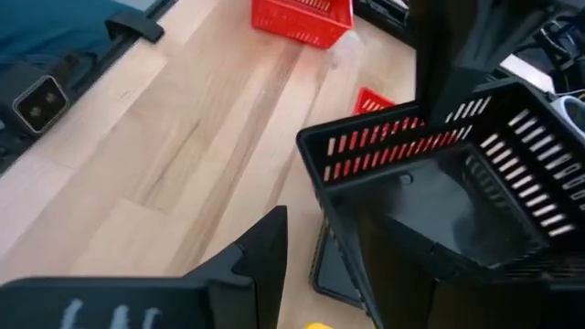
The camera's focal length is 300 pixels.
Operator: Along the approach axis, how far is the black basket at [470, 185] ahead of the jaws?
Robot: About 8.9 cm, forward only.
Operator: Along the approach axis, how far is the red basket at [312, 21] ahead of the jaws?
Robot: About 35.8 cm, forward only.
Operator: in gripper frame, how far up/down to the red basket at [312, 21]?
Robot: In gripper coordinates, the vertical correction needed to align with the red basket at [312, 21] is 10.0 cm up.
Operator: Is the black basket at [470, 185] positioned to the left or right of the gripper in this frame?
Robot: The black basket at [470, 185]? right.
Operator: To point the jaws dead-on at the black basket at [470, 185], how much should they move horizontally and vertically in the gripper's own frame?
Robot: Shift 11.1 cm to the right and 2.8 cm down.
